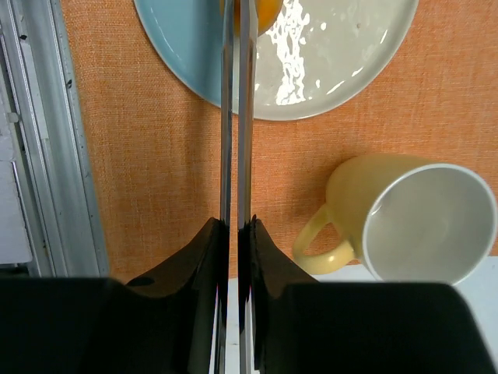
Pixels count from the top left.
Prompt: Pushed sideways the short way to the frame's border, which border does the plate seen at (324,50) hit, left or right?
Response: right

Prompt: If the gripper is at the image centre, which way, right or left, must it move in the image to get away from the yellow cup seen at (415,217)?
Response: left

